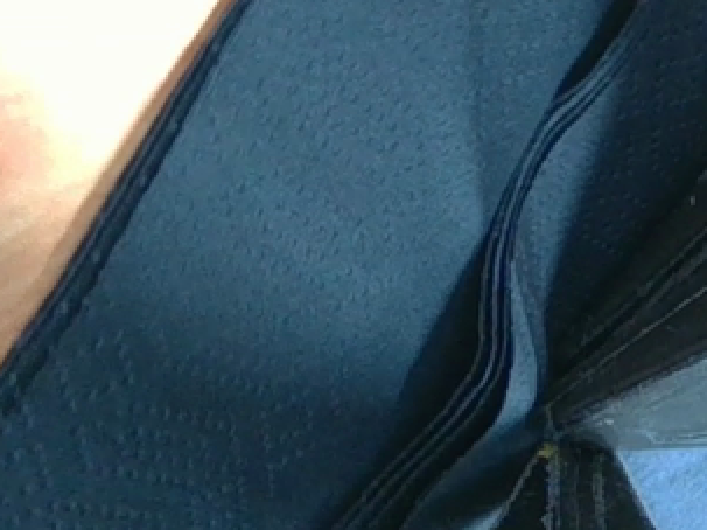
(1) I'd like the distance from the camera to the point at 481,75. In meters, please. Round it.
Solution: 0.10 meters
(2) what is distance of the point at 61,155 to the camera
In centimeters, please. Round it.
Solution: 8 centimeters
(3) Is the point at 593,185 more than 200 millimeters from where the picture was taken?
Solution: no
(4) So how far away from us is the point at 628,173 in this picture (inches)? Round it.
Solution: 5 inches
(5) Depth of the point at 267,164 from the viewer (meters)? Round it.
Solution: 0.09 meters
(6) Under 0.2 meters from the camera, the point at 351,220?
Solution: yes
